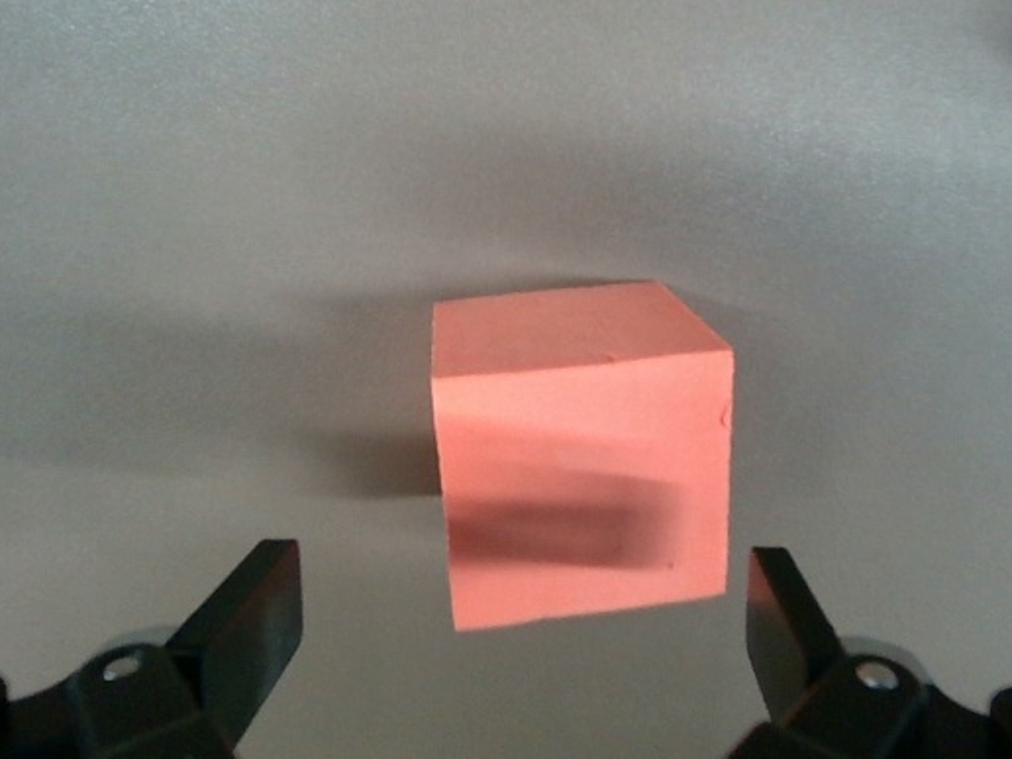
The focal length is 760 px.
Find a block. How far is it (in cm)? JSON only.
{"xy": [581, 401], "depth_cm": 15.6}
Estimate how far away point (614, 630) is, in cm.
24.3
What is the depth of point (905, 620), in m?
0.261
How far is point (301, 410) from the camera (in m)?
0.207
